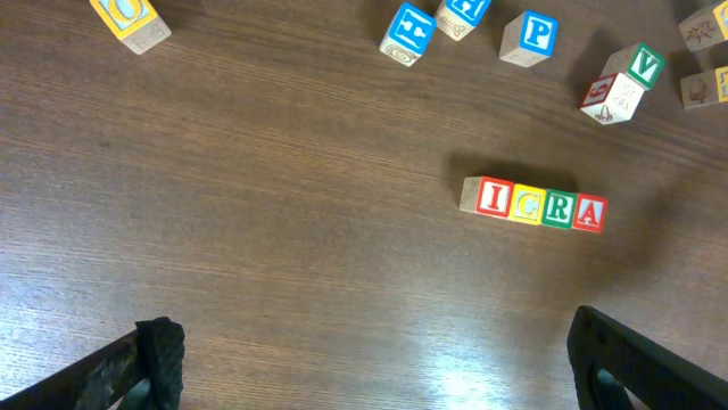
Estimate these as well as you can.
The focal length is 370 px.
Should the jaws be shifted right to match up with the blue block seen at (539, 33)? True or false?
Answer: True
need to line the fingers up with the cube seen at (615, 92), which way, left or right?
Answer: That's right.
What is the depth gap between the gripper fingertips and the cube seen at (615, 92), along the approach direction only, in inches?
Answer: About 10.0 inches.
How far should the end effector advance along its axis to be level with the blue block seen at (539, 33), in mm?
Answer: Around 258 millimetres forward.
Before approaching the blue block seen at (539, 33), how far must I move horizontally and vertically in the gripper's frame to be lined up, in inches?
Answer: Move 5.6 inches right and 2.6 inches up.
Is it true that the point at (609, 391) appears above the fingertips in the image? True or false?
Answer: False.
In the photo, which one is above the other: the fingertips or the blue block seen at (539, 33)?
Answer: The blue block seen at (539, 33) appears above the fingertips in the photo.
